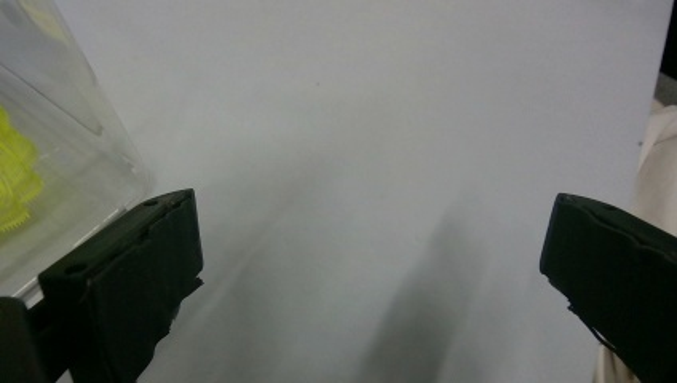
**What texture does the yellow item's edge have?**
Ridged, with small spikes

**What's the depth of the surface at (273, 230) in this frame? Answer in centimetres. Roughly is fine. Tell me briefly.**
Somewhere near 12 cm.

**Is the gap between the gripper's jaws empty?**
Yes, nothing is between them.

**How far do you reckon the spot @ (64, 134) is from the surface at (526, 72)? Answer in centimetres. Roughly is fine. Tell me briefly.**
Around 22 cm.

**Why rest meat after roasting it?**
Resting lets the juices settle so the meat stays moist when it is cut.

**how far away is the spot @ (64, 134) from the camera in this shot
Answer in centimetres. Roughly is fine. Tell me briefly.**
About 12 cm from the camera.

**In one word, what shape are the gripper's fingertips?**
Rectangular

